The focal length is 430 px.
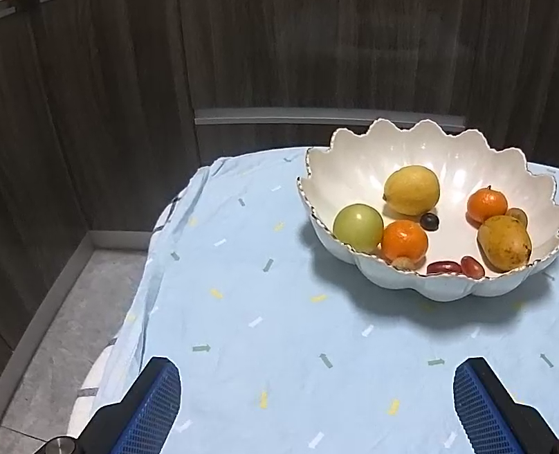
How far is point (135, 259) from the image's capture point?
1.165 metres

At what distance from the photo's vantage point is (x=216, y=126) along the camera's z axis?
90.6 cm

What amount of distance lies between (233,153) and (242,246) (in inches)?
21.33

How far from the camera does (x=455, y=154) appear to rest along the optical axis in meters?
0.495

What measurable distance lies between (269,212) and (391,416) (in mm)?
269

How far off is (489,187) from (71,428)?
0.465 m

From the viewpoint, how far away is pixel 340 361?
321 millimetres

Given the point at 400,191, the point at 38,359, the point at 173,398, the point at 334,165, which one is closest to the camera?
the point at 173,398

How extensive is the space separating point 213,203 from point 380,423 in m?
0.316

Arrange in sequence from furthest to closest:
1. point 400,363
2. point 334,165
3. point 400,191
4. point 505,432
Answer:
1. point 334,165
2. point 400,191
3. point 400,363
4. point 505,432

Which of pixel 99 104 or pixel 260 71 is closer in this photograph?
pixel 260 71

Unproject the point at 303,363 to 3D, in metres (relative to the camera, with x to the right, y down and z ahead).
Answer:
(0.018, 0.107, 0.322)

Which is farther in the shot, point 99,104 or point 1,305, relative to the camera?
point 99,104

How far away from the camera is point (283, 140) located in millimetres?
904

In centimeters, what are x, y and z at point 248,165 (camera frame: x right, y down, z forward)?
(-4.2, -8.3, 56.8)

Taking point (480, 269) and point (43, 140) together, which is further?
point (43, 140)

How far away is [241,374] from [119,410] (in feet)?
0.788

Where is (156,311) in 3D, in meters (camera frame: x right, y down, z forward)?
(-0.111, 0.075, 0.367)

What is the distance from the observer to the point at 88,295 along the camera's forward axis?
1.067 m

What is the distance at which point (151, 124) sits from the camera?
92.0 cm

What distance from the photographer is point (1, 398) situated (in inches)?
29.18

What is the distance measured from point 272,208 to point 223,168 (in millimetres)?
116

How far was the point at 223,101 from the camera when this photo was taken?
2.849 ft
